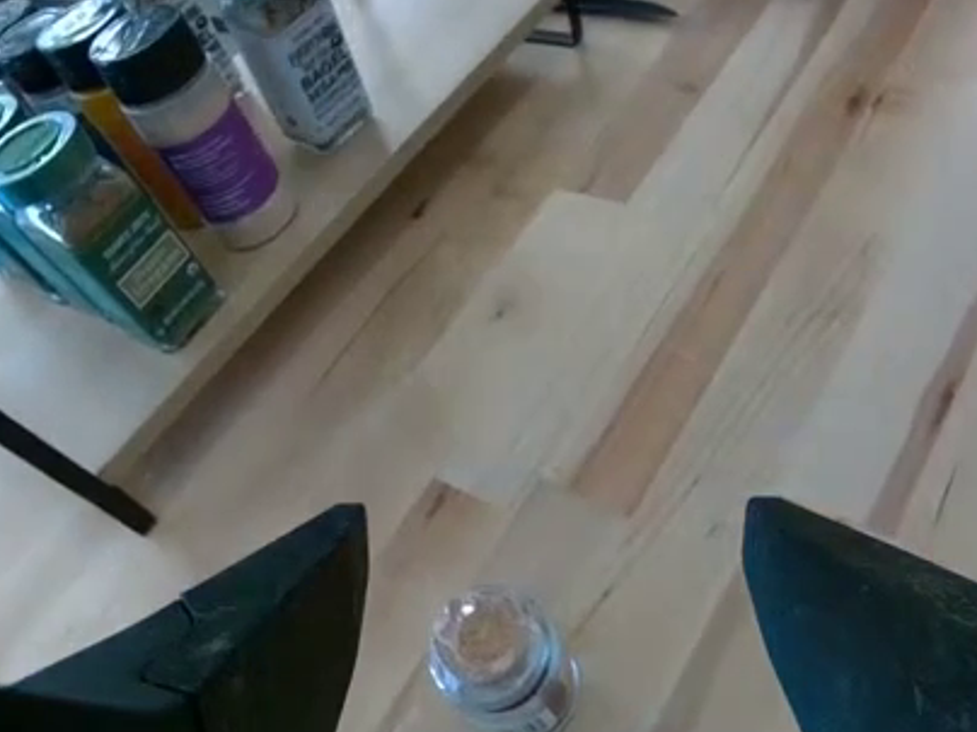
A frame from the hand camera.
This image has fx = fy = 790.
the small jar @ [499, 655] lateral offset from jaws: Left by 0.003 m.
Fingers up or down in cam image for the small jar @ [499, 655]: Down.
forward reach from the jaw tips to the small jar @ [499, 655]: 0.098 m.
